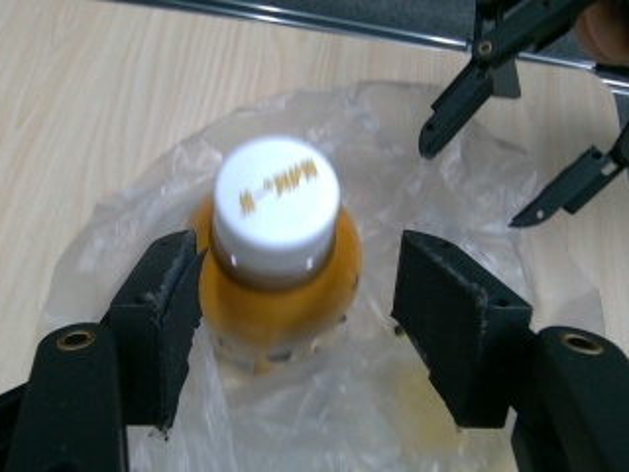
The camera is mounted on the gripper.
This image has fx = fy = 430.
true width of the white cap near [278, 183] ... 28 mm.
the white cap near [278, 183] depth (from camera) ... 97 mm.
